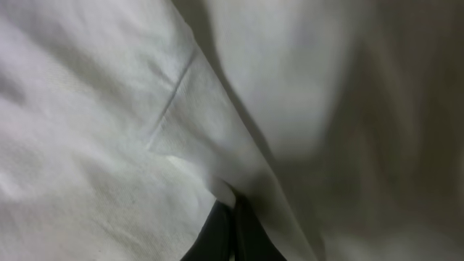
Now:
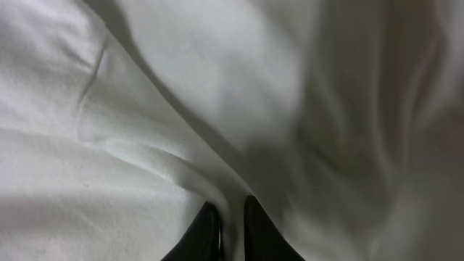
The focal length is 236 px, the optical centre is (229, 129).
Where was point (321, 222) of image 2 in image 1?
out of view
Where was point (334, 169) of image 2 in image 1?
[409, 208]
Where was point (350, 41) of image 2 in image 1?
[450, 72]
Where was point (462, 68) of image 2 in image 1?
out of view
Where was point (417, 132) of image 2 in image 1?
out of view
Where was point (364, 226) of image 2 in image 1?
out of view
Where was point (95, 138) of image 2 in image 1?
[167, 151]
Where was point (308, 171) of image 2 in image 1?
[380, 207]
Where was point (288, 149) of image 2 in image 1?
[361, 181]
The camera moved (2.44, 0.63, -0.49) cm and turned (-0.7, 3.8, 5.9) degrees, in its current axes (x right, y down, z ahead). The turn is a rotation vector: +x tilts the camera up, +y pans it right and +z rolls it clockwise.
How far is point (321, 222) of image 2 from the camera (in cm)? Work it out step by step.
Same point in image 1: out of view, so can't triangulate
Depth by eye: about 11.7 cm
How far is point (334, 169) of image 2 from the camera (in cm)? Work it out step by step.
Same point in image 1: (409, 208)
Lens distortion: small
Without the rotation = (409, 208) rotated by (0.7, -3.8, -5.9) degrees = (391, 184)
Parallax in x = 391 - 334 = 57 px
Pixels from centre = 391 - 229 = 162 px
Depth = (focal length * move right - pixels from centre * move ahead) / parallax = (236 * 2.44 - 162 * (-0.49)) / 57 = (575.84 - (-79.38)) / 57 = 655.22 / 57 = 11.5 cm
